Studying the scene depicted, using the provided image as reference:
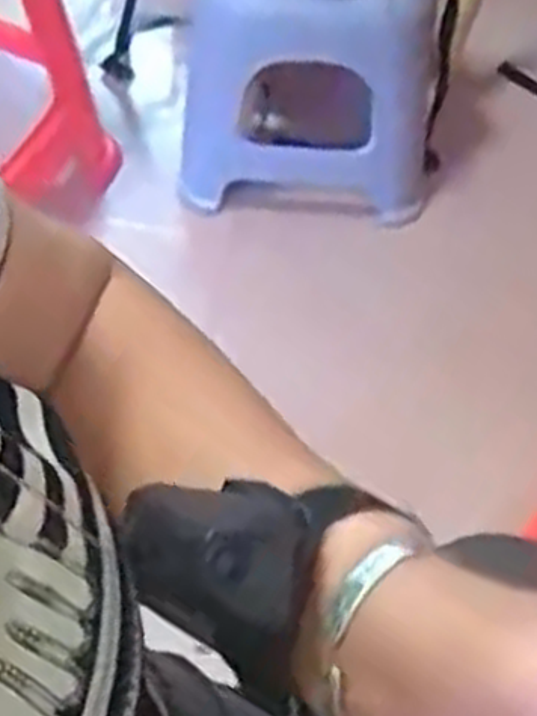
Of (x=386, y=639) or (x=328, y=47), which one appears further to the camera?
(x=328, y=47)

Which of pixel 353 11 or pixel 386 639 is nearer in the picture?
pixel 386 639

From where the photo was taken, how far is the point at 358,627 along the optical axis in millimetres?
285

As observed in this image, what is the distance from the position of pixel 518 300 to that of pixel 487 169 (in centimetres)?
21.0

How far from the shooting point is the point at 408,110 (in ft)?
4.266

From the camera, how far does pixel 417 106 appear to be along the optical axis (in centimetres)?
131.3

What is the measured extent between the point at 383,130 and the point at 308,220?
674 millimetres

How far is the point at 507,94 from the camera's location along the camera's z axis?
1656mm

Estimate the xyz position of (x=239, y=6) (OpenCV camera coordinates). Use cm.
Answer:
(-3.2, -38.2, 126.2)

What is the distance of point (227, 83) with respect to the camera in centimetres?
132.3

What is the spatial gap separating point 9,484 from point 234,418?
0.460 feet

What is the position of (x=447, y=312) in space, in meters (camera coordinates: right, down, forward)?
(0.298, -0.074, 1.871)

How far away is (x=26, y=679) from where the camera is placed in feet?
0.808

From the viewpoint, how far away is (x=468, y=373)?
6.140ft

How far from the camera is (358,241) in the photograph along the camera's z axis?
6.370 feet

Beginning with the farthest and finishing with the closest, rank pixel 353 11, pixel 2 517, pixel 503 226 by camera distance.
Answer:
1. pixel 503 226
2. pixel 353 11
3. pixel 2 517

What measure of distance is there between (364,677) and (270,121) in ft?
4.456

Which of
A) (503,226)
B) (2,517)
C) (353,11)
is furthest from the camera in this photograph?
(503,226)

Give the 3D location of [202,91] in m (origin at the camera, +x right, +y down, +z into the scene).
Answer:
(-0.077, -0.314, 1.362)

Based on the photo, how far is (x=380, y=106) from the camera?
50.43 inches

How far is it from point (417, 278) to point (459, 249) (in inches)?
3.70

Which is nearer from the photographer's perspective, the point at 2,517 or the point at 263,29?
the point at 2,517

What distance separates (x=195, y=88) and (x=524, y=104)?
54.2 centimetres
